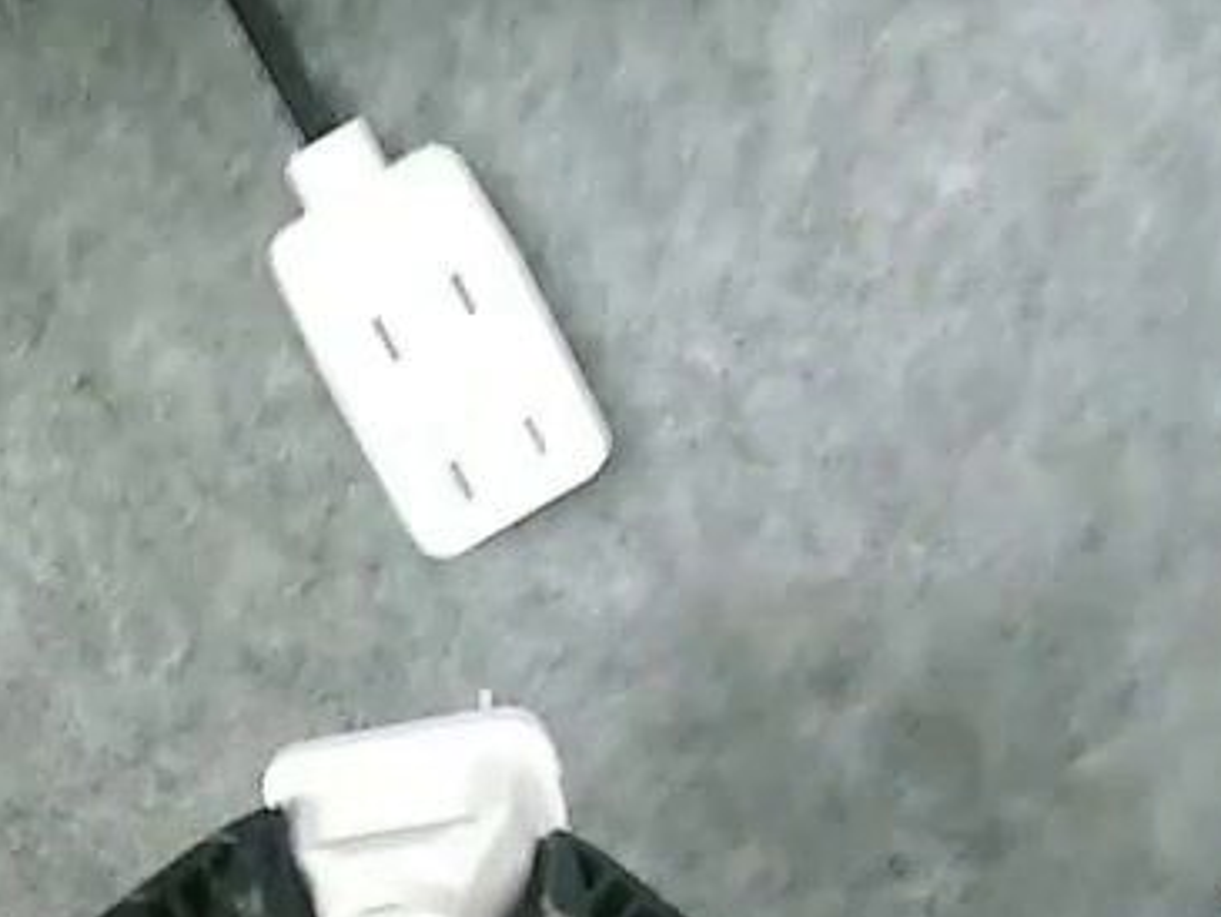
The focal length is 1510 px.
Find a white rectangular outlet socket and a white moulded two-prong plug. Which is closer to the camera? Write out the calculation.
White rectangular outlet socket: at (436, 356), depth ~ 21.7 cm
White moulded two-prong plug: at (409, 824), depth ~ 13.1 cm
Comparison: 13.1 < 21.7
Closer: white moulded two-prong plug
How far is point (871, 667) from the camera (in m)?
0.25
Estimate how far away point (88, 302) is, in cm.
22.2
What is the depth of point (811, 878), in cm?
26.3
